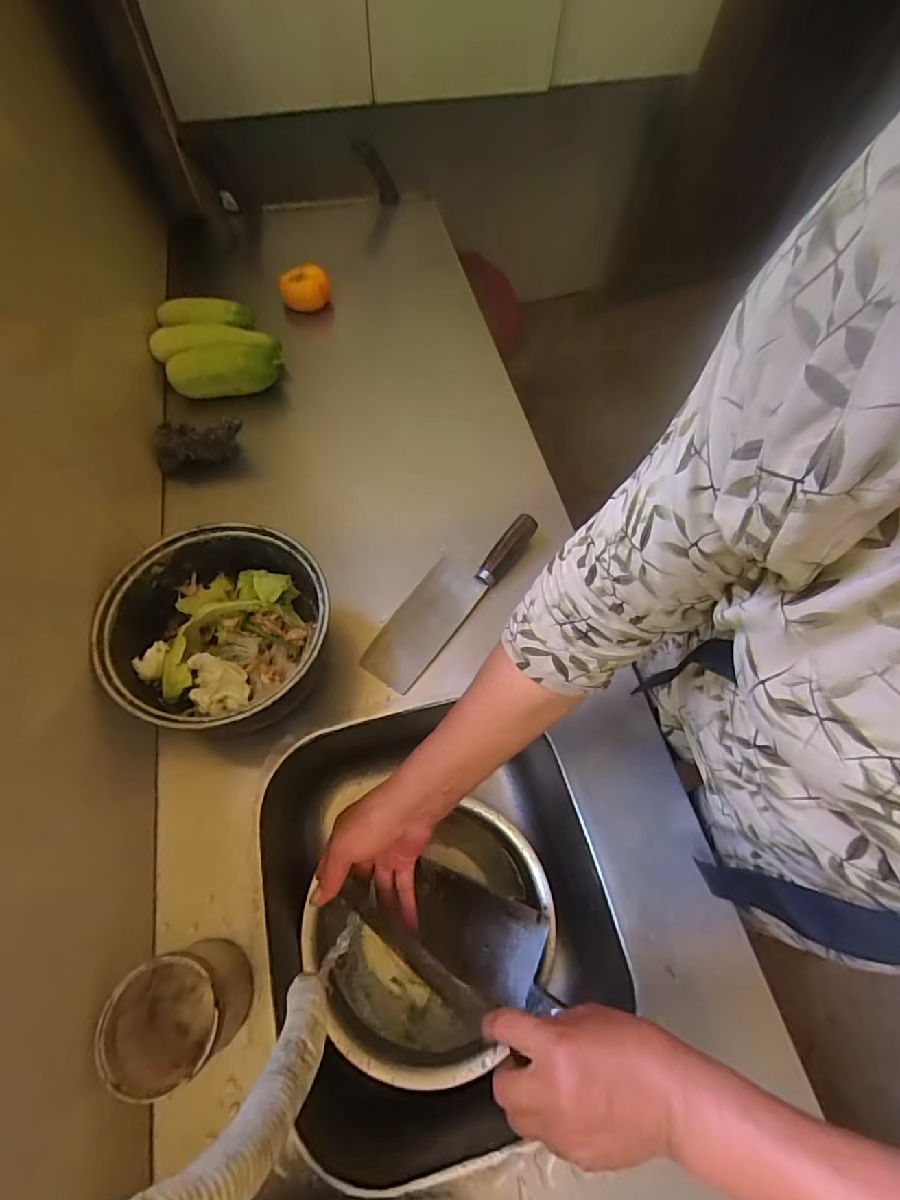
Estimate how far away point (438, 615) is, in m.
0.584
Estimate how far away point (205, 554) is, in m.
0.470
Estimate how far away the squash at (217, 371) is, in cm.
72.1
